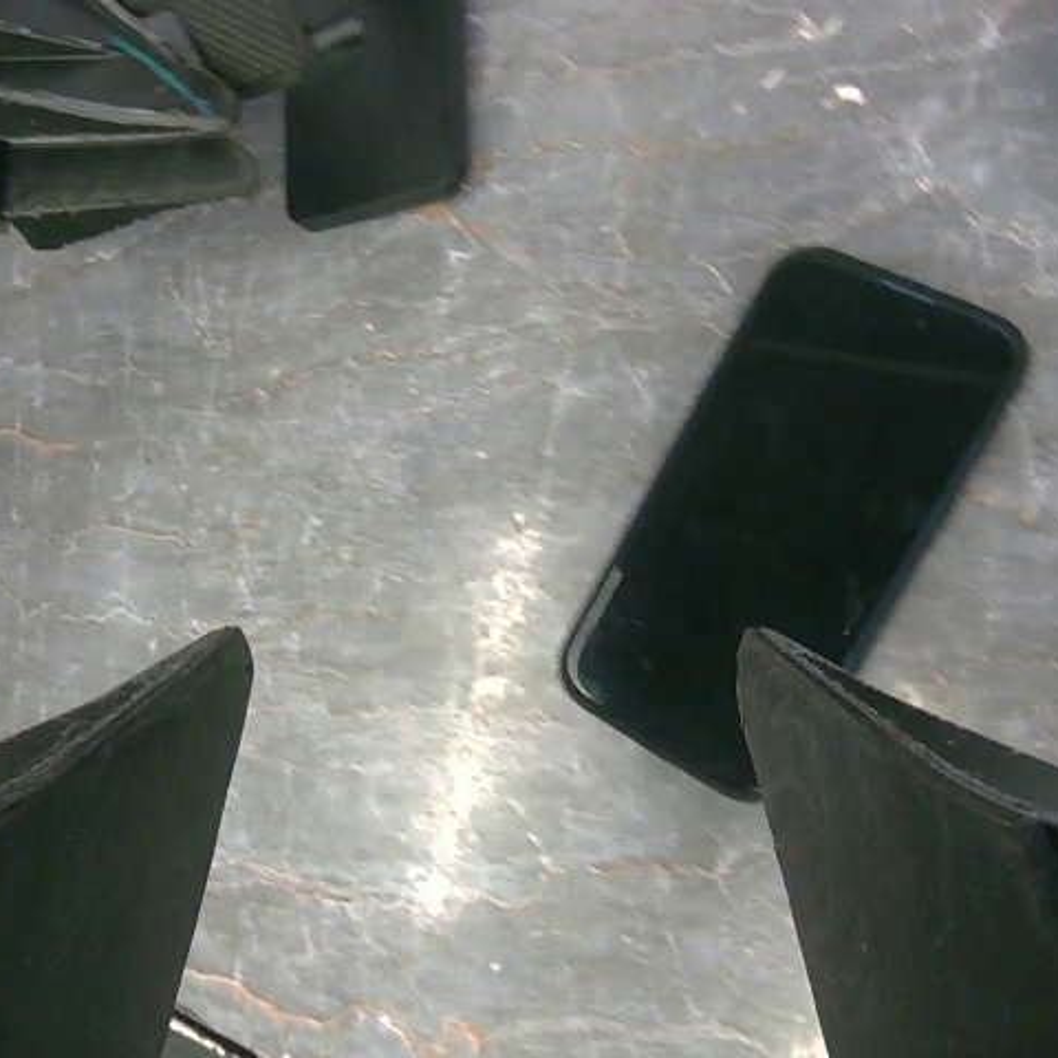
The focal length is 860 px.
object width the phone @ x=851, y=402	7.3 cm
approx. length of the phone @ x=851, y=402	15.0 cm
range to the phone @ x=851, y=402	24.0 cm
